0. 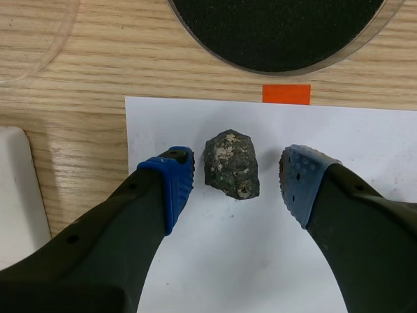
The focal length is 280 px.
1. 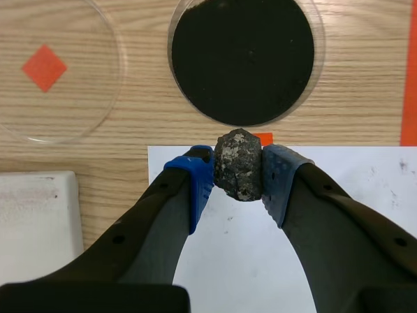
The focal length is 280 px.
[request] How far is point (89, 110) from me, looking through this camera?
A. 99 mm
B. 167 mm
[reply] B
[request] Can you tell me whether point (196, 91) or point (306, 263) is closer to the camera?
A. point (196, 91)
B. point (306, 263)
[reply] B
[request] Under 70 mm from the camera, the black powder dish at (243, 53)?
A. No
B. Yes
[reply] A
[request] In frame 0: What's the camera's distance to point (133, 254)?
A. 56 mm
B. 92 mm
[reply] B
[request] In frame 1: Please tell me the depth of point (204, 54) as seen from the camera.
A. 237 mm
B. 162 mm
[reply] B
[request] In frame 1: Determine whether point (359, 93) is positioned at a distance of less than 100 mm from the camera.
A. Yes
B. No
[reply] B
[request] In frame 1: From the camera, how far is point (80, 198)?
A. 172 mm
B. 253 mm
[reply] A
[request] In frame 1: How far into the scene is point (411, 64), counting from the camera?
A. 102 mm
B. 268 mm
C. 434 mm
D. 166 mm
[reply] D
